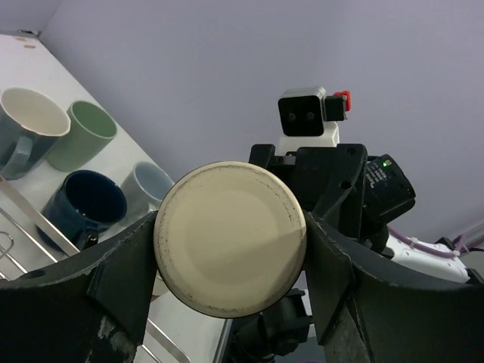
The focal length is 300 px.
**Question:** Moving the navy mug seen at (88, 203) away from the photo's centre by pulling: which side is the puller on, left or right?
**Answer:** Left.

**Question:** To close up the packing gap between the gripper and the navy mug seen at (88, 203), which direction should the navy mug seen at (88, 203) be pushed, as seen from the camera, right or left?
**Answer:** Right.

